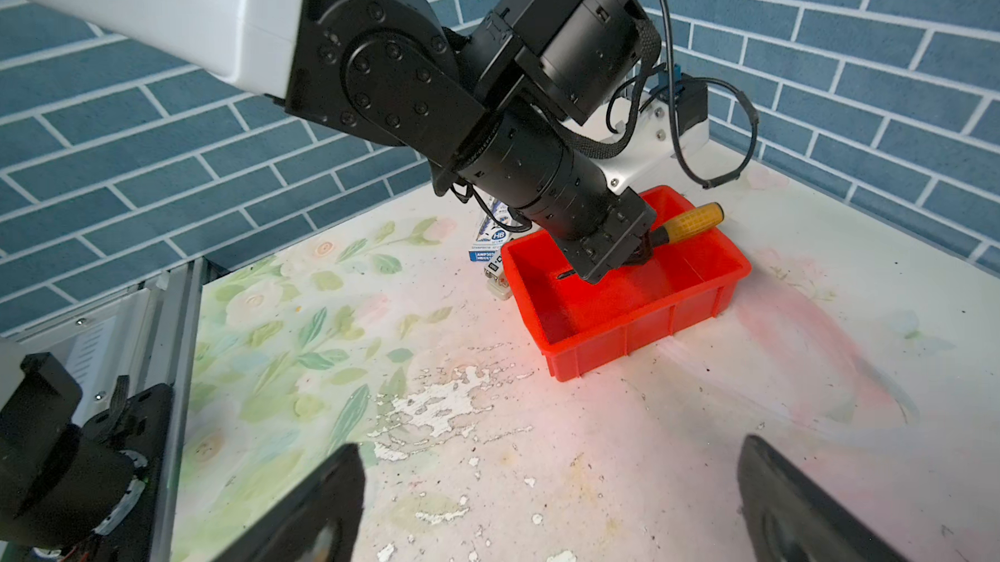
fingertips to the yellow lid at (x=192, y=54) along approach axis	not in the image
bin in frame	1
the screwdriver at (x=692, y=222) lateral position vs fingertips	5.5in to the right
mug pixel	not in frame
